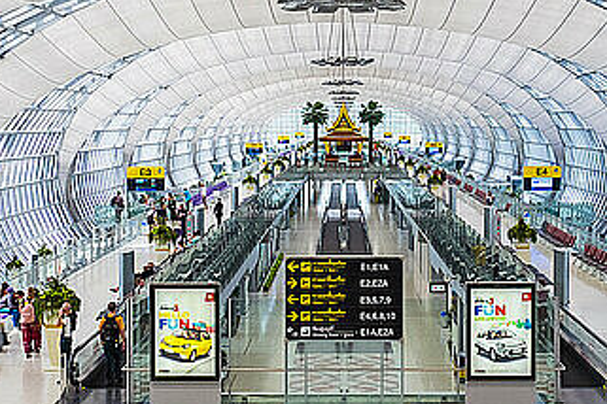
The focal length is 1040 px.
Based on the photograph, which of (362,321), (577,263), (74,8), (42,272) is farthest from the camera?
(74,8)

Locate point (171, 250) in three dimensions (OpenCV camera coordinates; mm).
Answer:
(-4749, 1724, 37865)

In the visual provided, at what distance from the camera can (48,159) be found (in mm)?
71762

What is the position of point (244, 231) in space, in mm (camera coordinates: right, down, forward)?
(-1673, 834, 30078)

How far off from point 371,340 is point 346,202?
52500 mm

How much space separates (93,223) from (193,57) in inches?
664

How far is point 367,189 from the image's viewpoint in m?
78.7

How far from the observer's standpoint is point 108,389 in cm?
1812

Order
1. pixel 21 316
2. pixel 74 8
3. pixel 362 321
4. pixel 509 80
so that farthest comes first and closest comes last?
pixel 509 80, pixel 74 8, pixel 21 316, pixel 362 321

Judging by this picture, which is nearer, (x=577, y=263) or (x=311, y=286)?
(x=311, y=286)

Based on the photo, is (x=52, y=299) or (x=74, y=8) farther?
(x=74, y=8)

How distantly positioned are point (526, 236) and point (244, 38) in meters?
31.9

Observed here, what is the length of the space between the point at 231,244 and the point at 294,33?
38.9 m

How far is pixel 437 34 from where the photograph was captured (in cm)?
6356

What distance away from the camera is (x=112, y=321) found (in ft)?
63.2

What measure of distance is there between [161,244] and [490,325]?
22396 millimetres

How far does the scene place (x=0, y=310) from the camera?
81.8 feet

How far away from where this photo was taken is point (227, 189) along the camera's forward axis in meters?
72.4

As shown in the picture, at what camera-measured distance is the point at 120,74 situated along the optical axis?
219 feet

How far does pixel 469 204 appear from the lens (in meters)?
63.4

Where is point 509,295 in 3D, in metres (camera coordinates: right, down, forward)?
(3.30, 1.50, 16.70)

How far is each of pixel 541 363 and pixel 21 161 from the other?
5483 centimetres

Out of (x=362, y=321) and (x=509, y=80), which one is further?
(x=509, y=80)
